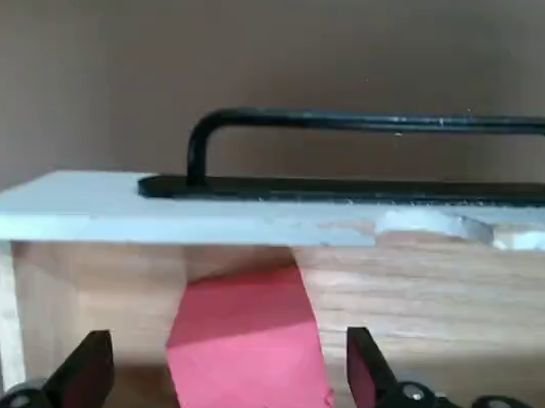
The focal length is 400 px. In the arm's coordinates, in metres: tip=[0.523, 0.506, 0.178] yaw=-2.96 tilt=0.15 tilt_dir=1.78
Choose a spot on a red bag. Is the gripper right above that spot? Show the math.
Red bag: at (243, 354)
Where the gripper would land: (233, 330)
Offset right in the picture ~ 0.004 m
Offset up in the picture ~ -0.001 m
Picture right, in the arm's axes = (cos(yaw), sin(yaw)) = (cos(-2.96), sin(-2.96)) = (-0.984, -0.181)
Picture up, in the arm's axes = (-sin(yaw), cos(yaw)) = (0.181, -0.984)
Move = offset right * picture right + offset up * picture up = 0.004 * (-0.984, -0.181) + (-0.001) * (0.181, -0.984) = (-0.004, 0.000) m
Target = tip + move = (0.523, 0.506) + (-0.004, 0.000) = (0.519, 0.506) m
Distance to move = sqrt((-0.004)**2 + 0.000**2) = 0.004 m
Lined up (within 0.02 m)? 0.004 < 0.02, so yes
